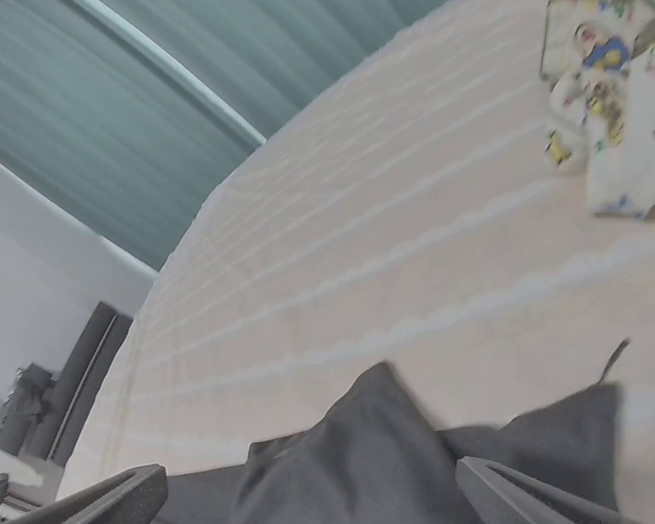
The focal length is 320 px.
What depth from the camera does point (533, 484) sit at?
0.199ft

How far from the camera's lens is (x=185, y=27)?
3.881 feet

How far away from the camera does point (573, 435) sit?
10.0 centimetres

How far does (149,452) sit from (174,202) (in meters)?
1.857

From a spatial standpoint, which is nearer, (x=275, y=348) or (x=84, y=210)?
(x=275, y=348)

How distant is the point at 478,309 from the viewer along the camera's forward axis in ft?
0.593

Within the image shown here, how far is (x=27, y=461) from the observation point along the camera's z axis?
1.212m

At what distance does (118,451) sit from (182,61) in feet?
5.160

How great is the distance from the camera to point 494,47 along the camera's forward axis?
38.9cm

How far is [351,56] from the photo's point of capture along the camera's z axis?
1.256 m

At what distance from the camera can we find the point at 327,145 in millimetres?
604

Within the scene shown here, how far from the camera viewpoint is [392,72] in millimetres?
636

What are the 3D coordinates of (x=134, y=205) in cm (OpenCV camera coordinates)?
(-129.5, -41.7, 194.9)

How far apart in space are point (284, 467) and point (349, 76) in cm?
104.6

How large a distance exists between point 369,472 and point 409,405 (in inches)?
1.73

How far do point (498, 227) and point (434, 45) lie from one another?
0.564 metres

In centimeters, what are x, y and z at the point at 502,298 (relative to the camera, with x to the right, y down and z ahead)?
(10.3, 1.9, 17.4)

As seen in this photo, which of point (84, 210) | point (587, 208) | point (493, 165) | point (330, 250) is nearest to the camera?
point (587, 208)

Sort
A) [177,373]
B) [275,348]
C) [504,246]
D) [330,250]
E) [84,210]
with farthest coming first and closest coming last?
[84,210] → [177,373] → [330,250] → [275,348] → [504,246]

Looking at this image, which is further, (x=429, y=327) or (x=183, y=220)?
(x=183, y=220)

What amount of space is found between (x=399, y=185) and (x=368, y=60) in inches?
31.23

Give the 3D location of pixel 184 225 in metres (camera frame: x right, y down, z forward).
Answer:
(-0.979, -0.268, 2.074)
